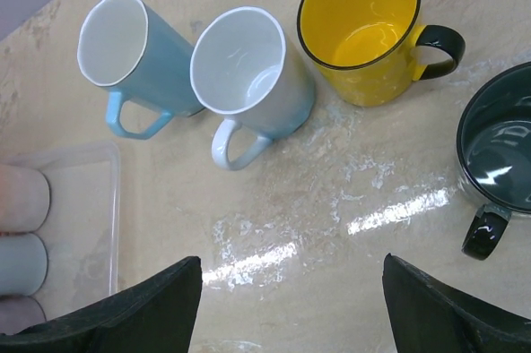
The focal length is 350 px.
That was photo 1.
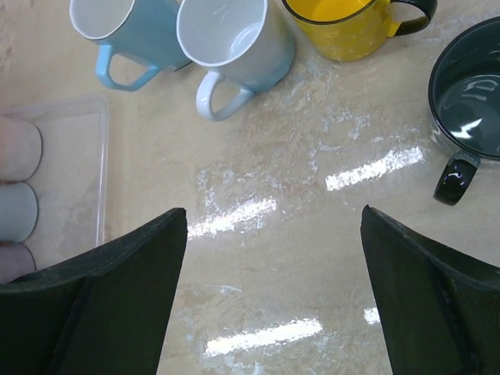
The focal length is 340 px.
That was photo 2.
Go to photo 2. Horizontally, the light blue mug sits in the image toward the left.
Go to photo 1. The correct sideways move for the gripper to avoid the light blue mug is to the right.
